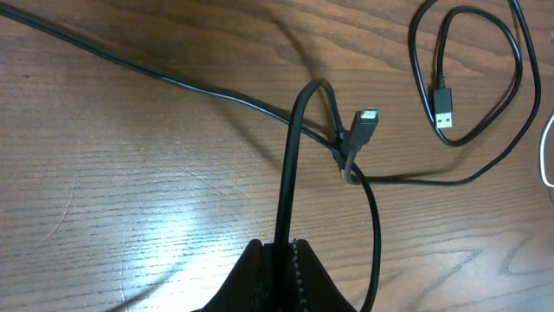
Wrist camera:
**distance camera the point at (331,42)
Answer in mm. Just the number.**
201

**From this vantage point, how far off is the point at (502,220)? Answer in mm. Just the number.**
307

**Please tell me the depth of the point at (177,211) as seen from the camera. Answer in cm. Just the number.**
17.9

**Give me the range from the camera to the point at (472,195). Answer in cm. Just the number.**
28.2

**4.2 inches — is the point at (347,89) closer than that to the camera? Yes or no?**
No.

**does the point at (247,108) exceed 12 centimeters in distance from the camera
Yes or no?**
Yes.

